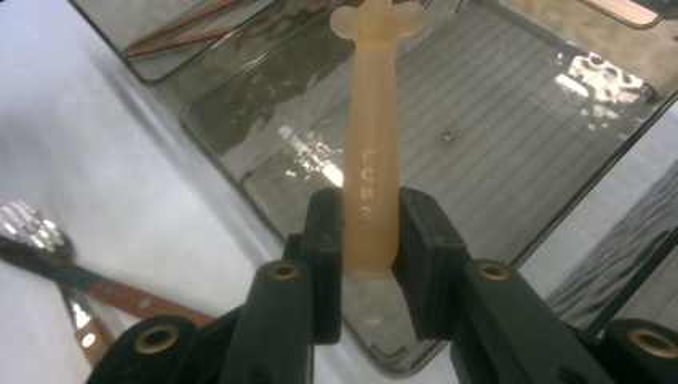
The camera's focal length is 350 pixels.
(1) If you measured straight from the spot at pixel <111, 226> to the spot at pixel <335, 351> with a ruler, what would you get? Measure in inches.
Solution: ~6.7 inches
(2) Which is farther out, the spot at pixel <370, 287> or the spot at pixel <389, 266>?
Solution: the spot at pixel <370, 287>
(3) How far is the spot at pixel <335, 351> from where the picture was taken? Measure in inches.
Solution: ~7.5 inches
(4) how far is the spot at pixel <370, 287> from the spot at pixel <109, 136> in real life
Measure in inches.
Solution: ~8.9 inches
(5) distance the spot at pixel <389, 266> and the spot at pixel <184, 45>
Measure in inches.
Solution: ~11.3 inches
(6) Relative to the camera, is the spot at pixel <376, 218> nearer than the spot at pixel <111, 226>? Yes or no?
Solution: yes
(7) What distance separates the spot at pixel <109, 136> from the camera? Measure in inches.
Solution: ~10.5 inches
